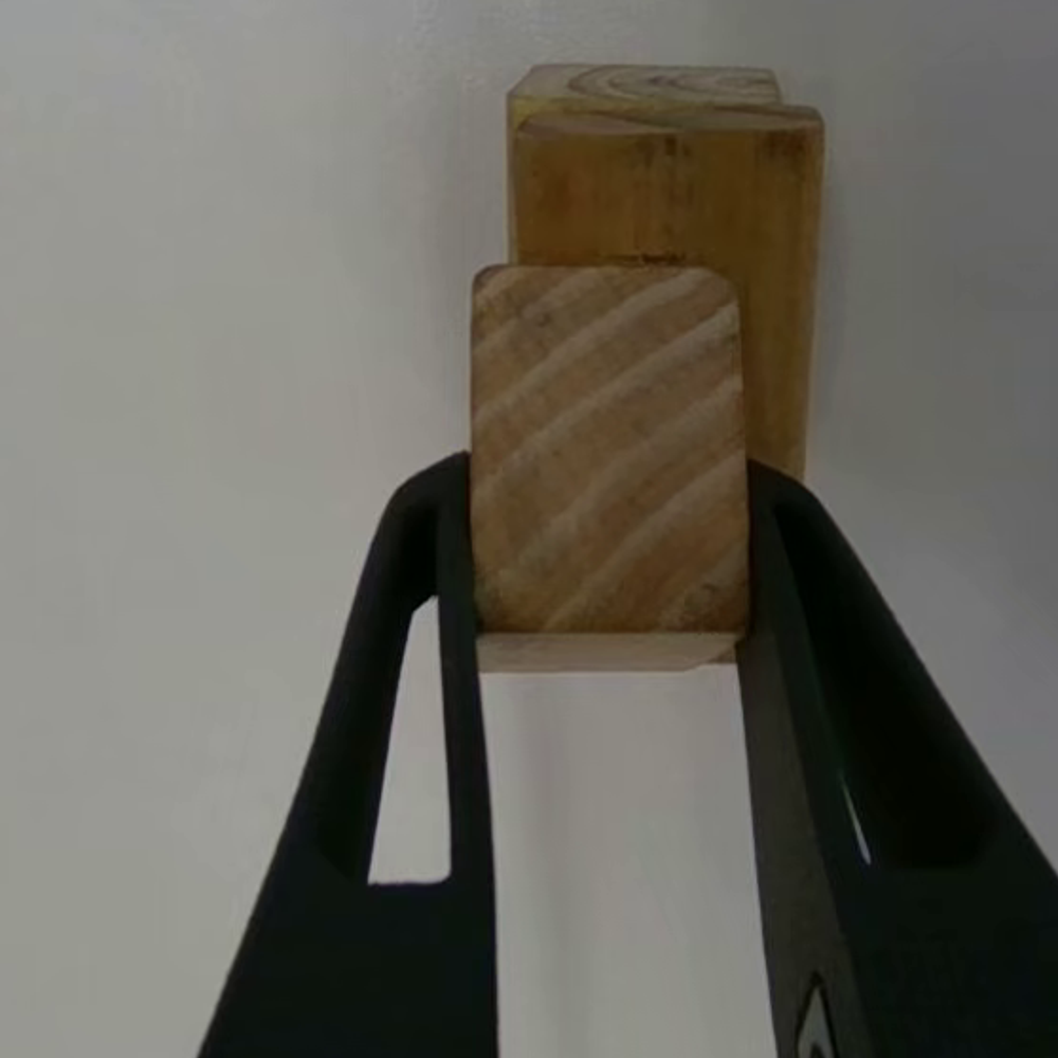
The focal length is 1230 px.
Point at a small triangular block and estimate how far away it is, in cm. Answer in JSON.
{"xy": [609, 448], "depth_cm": 10.7}
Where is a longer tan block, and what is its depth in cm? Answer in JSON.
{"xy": [664, 230], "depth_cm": 11.1}
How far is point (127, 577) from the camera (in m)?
0.200
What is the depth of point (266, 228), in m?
0.169
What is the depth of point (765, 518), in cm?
10.9
